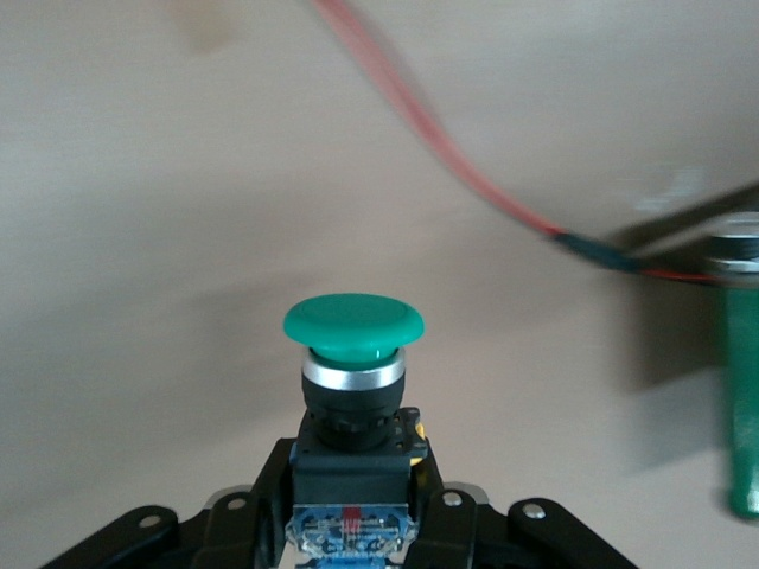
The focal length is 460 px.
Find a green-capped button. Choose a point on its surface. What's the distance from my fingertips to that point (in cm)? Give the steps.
Where the fingertips would meet: at (354, 463), depth ≈ 16.4 cm
Green-capped button: at (352, 326), depth ≈ 11.6 cm
Forward = object depth - fingertip depth = 11.6 - 16.4 = -4.8 cm
Right of the fingertips ≈ 0.3 cm
Down from the fingertips ≈ -5.3 cm
Straight-line distance = sqrt(forward^2 + right^2 + down^2) = sqrt((-4.8)^2 + 0.3^2 + (-5.3)^2) = 7.2 cm
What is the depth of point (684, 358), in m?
0.30
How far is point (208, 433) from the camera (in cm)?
26.7
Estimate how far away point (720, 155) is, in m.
0.25
